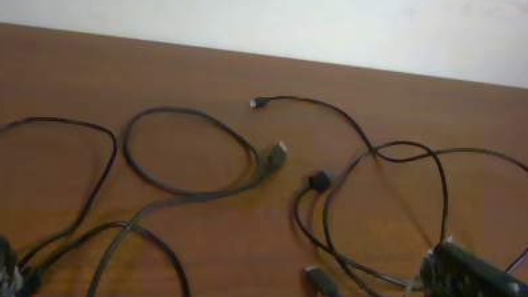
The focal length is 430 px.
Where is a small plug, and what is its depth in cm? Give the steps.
Position in the image: (322, 281)
Opposite edges: (307, 267), (335, 295)
Apparent span = √((335 − 307)² + (295 − 267)²) = 40 px
Physical span ≈ 2.7 cm
Depth = focal length × physical span ÷ apparent span = 430 × 2.7 ÷ 40 = 29.0 cm
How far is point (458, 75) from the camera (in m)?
0.72
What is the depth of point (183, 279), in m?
0.29
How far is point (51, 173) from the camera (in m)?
0.35
